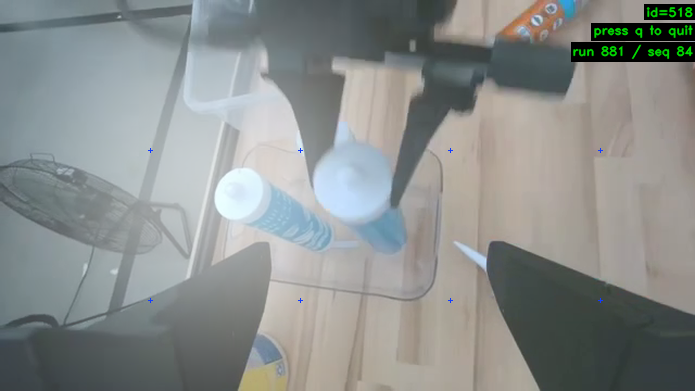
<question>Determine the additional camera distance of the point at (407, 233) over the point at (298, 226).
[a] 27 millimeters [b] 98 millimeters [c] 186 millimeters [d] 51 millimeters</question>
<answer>[b] 98 millimeters</answer>
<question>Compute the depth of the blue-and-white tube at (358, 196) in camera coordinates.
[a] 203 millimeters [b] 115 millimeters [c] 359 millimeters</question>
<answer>[a] 203 millimeters</answer>
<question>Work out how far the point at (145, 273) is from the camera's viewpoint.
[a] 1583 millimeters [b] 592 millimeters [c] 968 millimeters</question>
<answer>[a] 1583 millimeters</answer>
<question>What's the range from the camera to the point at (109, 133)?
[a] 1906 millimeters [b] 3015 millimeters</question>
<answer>[a] 1906 millimeters</answer>
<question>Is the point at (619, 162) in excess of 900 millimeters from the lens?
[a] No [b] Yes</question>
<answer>[a] No</answer>
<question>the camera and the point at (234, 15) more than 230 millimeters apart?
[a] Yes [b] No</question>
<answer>[b] No</answer>
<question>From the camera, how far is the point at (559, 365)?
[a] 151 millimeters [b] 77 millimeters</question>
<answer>[b] 77 millimeters</answer>
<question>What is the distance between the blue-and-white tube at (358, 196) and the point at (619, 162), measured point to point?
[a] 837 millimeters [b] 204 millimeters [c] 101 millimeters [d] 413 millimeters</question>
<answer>[d] 413 millimeters</answer>
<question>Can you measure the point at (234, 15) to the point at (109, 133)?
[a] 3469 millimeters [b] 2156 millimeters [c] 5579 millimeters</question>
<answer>[b] 2156 millimeters</answer>
